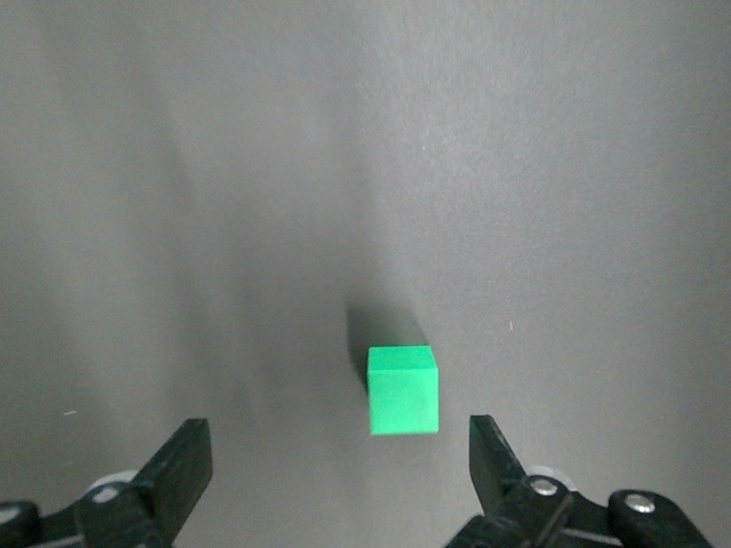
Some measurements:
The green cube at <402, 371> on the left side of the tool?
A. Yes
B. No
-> B
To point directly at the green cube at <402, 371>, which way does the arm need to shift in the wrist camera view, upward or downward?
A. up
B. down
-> A
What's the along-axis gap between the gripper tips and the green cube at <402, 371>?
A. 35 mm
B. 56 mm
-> B
